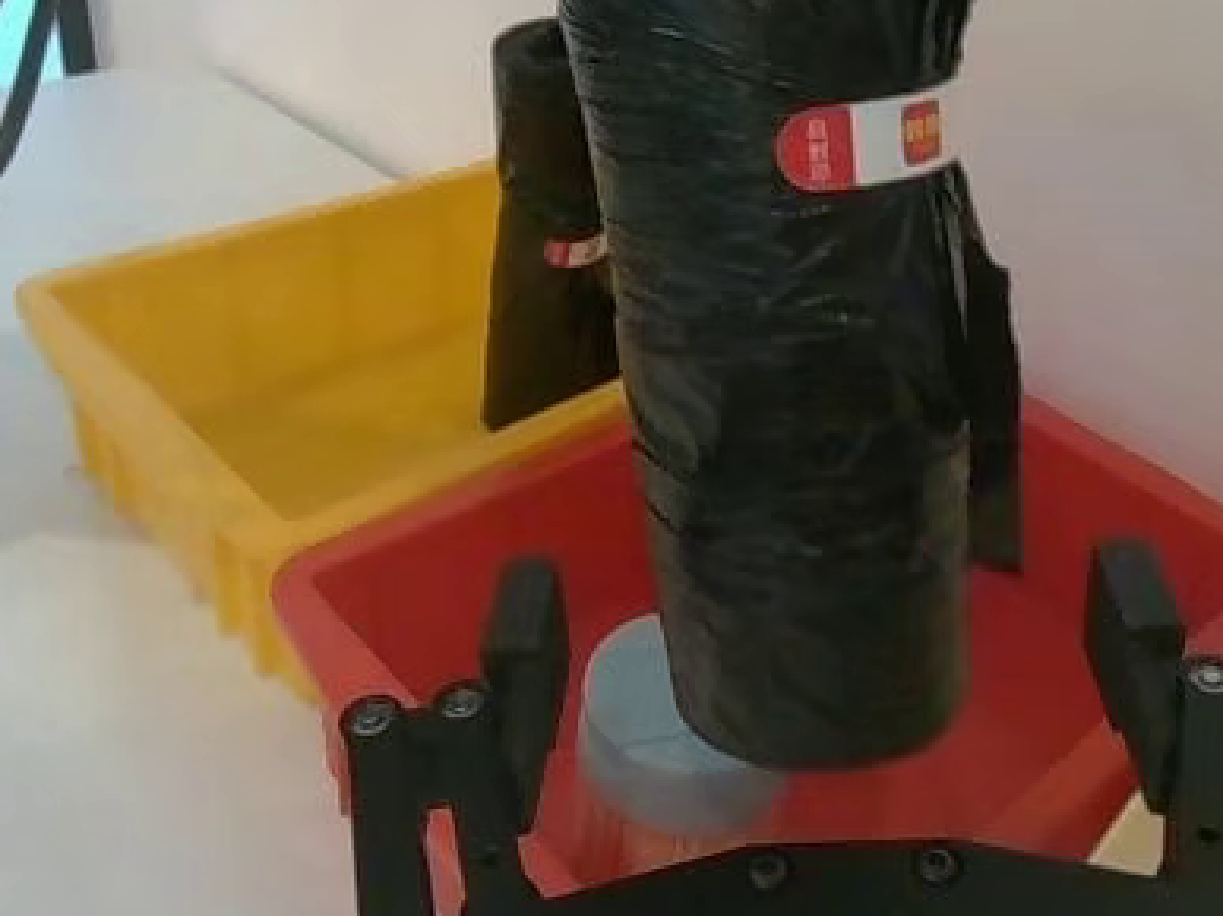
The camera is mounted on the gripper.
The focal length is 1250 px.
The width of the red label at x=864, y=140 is 11 mm.
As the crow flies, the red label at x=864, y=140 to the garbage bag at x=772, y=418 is 38 mm.
